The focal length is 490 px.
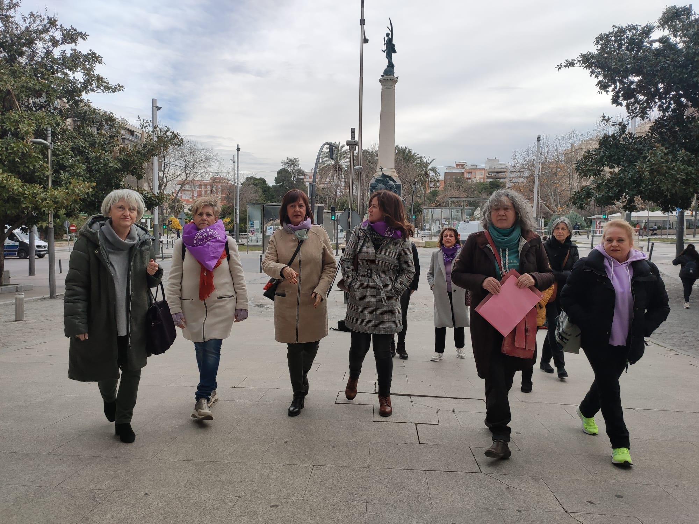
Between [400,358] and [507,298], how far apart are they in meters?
3.19

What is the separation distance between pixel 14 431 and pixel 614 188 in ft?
42.8

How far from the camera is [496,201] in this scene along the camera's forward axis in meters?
3.48

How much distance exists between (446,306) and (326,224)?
33.2 metres

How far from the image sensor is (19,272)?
20609 mm

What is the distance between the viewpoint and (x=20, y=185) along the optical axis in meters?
10.9

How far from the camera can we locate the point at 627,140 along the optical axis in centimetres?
1298

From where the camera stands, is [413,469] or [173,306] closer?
[413,469]

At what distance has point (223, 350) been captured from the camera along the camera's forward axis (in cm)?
683

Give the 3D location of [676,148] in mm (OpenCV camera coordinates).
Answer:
(7848, -2714, 11828)

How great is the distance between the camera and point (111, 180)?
1438 centimetres

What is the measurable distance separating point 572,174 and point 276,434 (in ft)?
149

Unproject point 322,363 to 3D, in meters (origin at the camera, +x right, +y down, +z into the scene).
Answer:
(-0.32, 1.22, 5.93)

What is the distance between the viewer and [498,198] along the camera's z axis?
11.4 feet

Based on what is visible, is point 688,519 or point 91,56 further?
point 91,56

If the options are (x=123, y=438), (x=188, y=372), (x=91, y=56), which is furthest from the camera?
(x=91, y=56)

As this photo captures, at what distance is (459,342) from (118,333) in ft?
14.2

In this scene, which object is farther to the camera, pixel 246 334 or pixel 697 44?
pixel 697 44

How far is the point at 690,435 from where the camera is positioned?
381 cm

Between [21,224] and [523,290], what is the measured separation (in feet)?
48.2

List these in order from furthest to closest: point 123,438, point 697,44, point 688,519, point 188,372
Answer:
1. point 697,44
2. point 188,372
3. point 123,438
4. point 688,519

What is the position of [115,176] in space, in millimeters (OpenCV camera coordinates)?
(-6836, -2493, 14375)

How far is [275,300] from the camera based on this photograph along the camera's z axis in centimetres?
402
